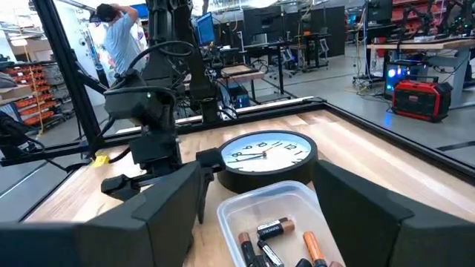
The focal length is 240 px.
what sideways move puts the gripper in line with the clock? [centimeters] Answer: 4.9 right
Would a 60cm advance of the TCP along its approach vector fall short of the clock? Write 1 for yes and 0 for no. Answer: 0
